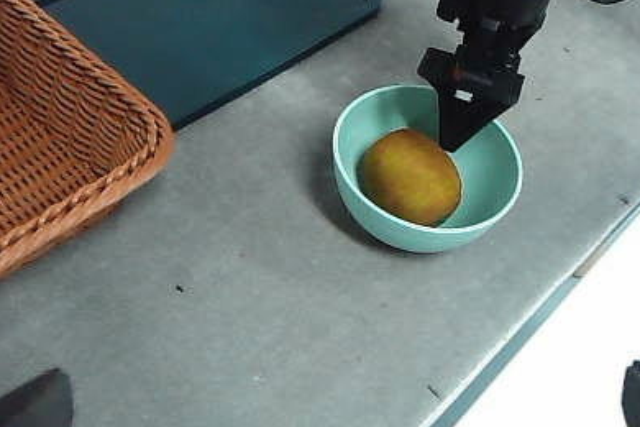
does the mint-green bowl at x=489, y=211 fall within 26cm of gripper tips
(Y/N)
N
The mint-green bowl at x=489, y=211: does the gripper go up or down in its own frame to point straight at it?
down
